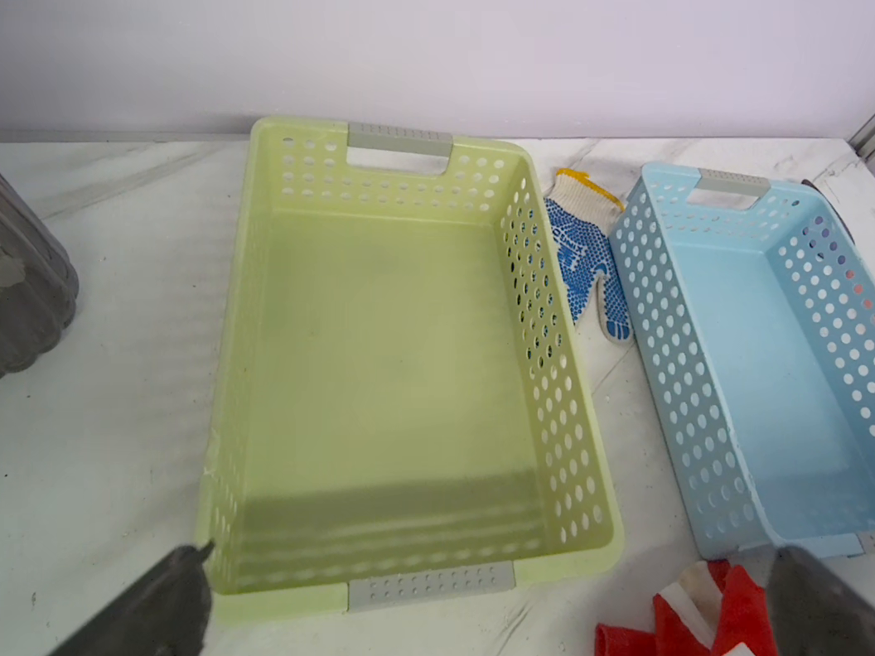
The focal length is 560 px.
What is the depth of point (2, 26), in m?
0.392
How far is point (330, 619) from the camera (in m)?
0.311
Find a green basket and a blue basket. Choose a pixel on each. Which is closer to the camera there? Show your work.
Green basket: pixel (405, 464), depth ≈ 36.7 cm
Blue basket: pixel (819, 453), depth ≈ 46.9 cm
Depths: 36.7 < 46.9
Answer: green basket
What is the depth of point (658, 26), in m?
0.563
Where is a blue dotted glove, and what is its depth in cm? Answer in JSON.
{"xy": [582, 205], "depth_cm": 54.5}
